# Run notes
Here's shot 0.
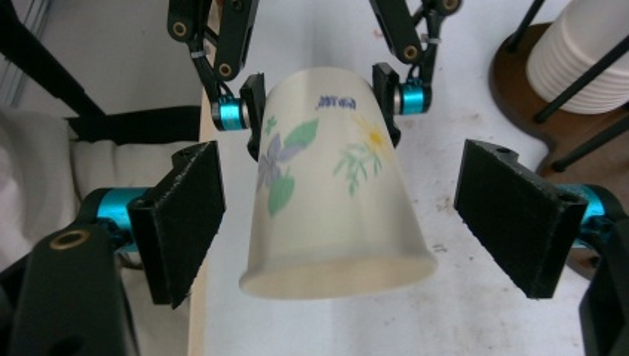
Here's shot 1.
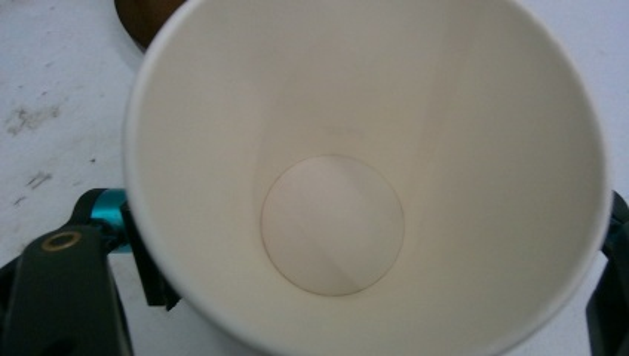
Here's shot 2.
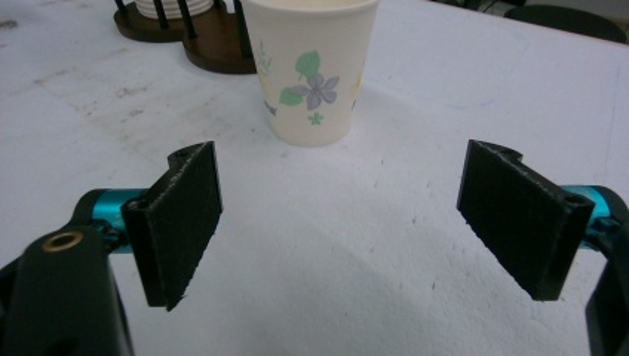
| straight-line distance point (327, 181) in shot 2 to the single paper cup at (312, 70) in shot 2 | 0.057m |
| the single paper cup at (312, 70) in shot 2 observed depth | 0.156m |
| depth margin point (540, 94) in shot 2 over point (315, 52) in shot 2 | 0.087m |
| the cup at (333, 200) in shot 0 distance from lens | 0.097m |
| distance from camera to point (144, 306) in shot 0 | 0.362m |
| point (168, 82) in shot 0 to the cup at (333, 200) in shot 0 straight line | 1.206m |
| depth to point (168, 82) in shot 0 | 1.130m |
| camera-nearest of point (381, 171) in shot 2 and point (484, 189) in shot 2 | Point (484, 189) in shot 2 |
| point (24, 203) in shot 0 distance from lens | 0.349m |
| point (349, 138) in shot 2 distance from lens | 0.199m |
